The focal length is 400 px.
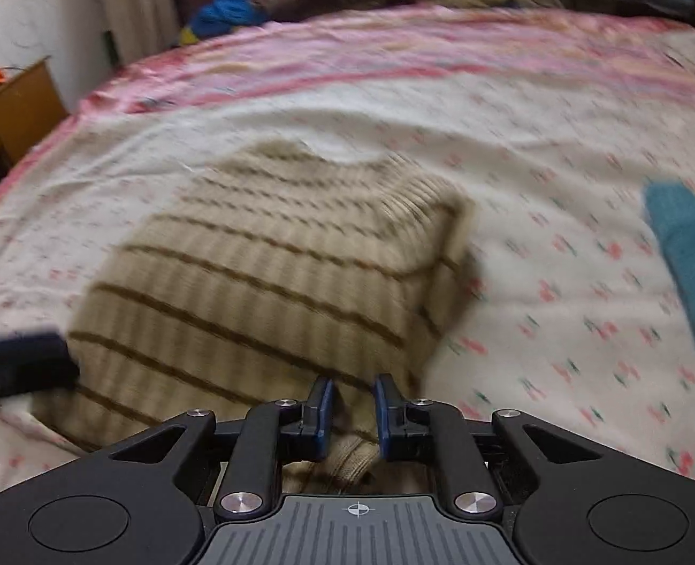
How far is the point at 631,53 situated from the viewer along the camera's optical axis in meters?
0.519

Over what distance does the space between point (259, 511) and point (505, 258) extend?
22.4 centimetres

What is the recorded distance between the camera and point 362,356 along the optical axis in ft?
0.481

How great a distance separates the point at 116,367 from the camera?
5.54 inches

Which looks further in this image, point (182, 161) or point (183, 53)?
point (183, 53)

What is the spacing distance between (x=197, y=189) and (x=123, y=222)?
181 mm

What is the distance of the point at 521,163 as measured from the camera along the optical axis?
0.299 m

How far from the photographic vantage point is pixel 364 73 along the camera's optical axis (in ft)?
1.678

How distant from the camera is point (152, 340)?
5.71 inches

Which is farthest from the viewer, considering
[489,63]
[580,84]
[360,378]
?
[489,63]

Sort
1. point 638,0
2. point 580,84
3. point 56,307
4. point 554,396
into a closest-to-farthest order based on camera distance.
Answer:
point 554,396 → point 56,307 → point 580,84 → point 638,0

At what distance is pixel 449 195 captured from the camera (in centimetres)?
19.0

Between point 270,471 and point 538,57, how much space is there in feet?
2.135

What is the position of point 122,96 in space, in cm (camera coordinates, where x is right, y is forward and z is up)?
(-54.5, 77.7, 45.0)

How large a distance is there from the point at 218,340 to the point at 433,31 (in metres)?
0.724

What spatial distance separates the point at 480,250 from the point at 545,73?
1.268ft

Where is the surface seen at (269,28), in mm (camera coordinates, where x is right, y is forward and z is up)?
(-233, 987, 747)

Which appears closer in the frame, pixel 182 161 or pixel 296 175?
pixel 296 175

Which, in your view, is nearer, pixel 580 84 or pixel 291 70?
pixel 580 84

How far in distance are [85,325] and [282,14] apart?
1.595 m

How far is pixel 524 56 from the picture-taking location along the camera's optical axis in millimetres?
500

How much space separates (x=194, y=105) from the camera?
1.841 ft

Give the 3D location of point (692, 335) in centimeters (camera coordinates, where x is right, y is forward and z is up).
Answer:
(20.2, 16.7, -3.0)
